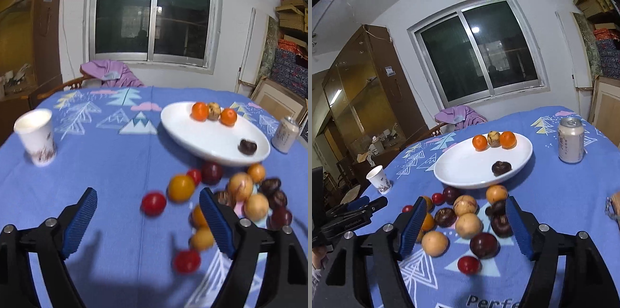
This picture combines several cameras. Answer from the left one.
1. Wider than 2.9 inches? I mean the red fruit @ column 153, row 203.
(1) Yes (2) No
2
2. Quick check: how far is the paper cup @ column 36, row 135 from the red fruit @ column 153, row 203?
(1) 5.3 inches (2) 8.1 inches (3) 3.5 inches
2
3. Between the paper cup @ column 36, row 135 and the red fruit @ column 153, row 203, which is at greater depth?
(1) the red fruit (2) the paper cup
2
